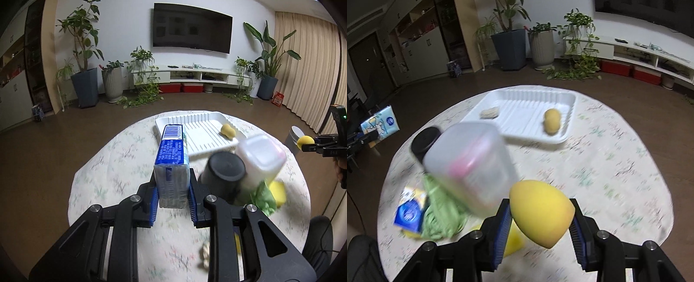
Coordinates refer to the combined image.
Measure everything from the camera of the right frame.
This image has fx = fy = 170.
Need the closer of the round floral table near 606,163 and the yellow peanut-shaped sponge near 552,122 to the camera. round floral table
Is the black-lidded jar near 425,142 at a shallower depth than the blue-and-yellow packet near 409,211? no
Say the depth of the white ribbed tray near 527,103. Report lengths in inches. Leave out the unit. 19.3
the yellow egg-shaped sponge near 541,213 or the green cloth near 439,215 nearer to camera yellow egg-shaped sponge
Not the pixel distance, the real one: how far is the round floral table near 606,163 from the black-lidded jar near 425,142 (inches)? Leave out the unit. 13.3
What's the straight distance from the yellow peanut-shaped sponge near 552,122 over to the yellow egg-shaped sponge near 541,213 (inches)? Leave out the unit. 11.3
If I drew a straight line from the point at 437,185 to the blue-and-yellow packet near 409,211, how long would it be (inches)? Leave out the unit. 3.2
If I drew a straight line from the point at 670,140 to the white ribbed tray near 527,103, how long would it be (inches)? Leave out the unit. 42.5
